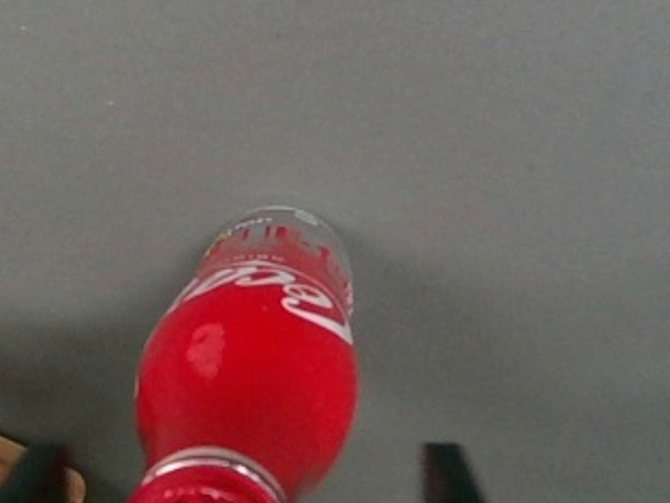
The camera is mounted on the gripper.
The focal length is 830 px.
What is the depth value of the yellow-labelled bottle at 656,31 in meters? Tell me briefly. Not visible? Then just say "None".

None

At which pixel can you see a bottle, and how far away, in meters? Not visible? Then just say "None".

245,405, 0.153 m

